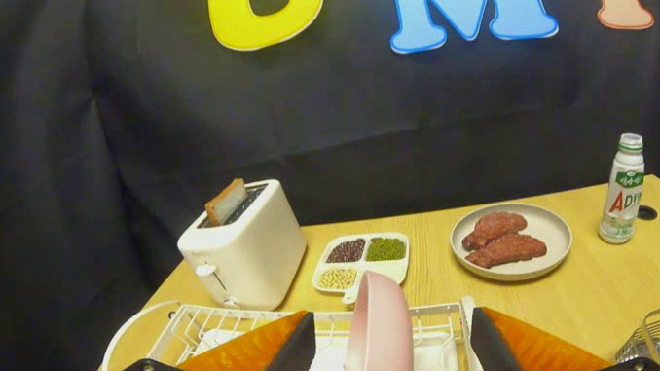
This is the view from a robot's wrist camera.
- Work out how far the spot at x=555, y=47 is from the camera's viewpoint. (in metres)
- Estimated at 0.477 metres.
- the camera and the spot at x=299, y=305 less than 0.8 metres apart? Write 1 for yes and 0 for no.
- 1
